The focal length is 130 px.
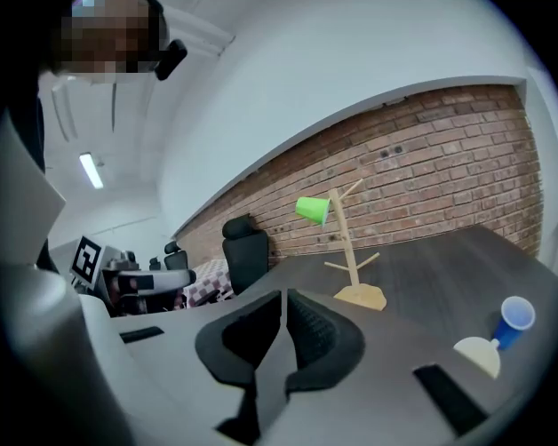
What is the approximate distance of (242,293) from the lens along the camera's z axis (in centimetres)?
64.2

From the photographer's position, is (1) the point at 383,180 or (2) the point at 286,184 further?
(2) the point at 286,184

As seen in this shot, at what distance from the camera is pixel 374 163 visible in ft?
1.791

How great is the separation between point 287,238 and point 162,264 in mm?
3922

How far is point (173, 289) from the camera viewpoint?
0.150 meters

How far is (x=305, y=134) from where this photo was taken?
0.625 m

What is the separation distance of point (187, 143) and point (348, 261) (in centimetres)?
201.4

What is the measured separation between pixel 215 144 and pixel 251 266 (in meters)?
1.078

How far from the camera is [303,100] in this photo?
535 millimetres

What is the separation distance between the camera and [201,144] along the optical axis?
1.157m

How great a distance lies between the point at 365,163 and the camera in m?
0.573

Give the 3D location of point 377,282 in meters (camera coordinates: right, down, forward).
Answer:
(0.338, 0.208, 0.378)

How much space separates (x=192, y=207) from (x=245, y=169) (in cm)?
115.2

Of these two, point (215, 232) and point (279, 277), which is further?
point (215, 232)

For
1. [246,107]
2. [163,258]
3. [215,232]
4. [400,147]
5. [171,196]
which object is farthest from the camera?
[163,258]

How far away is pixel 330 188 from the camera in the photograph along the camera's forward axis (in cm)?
71.3

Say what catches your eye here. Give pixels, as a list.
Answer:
- cream cup (478, 355)

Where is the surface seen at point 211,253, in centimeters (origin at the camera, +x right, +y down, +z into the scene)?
(-99.6, 45.1, 186.7)
